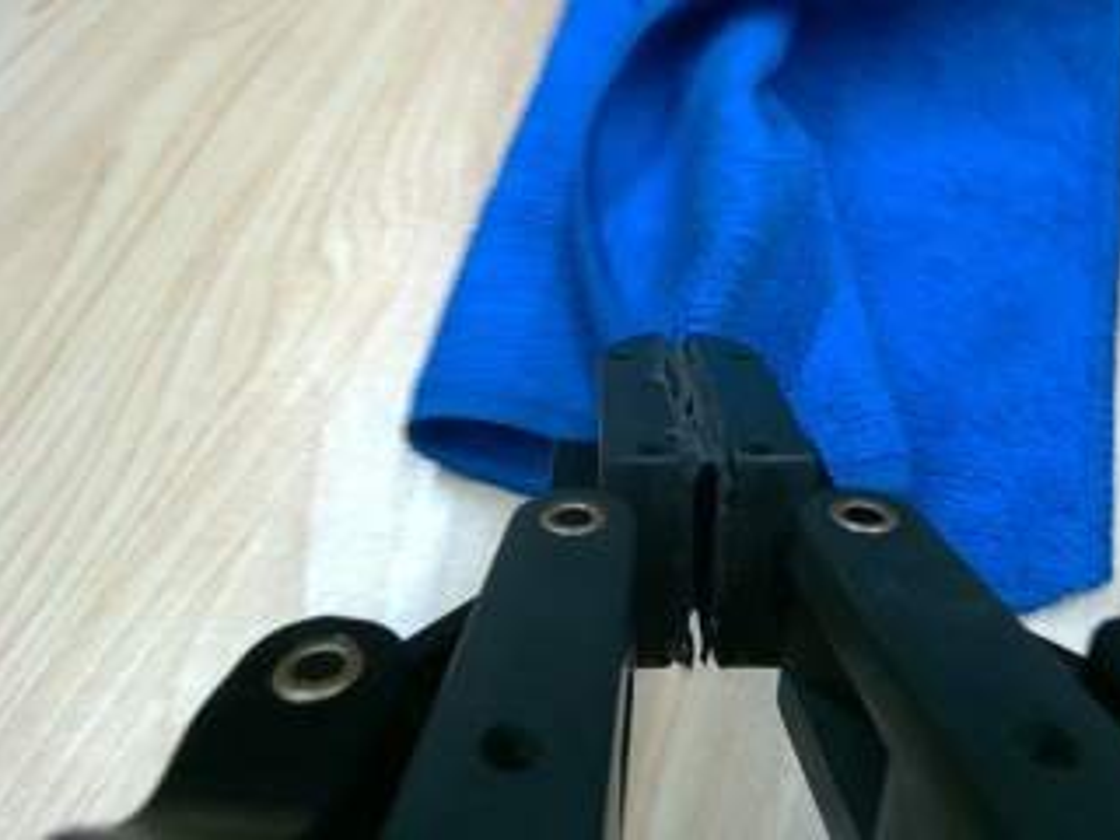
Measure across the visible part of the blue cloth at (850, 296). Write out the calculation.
True span ≈ 13.0 cm
Opposite edges: (461, 283), (1115, 306)
Span in the image = √((1115 - 461)² + (306 - 283)²) = 654 px
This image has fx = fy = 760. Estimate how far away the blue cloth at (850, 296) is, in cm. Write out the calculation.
Depth = focal length × true span / span in the image = 760 × 13.0 / 654 = 15.1 cm
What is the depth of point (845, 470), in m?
0.122
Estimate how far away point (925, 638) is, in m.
0.061
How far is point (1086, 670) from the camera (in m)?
0.061
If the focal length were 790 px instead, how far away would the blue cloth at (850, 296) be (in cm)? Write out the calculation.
Depth = focal length × true span / span in the image = 790 × 13.0 / 654 = 15.7 cm
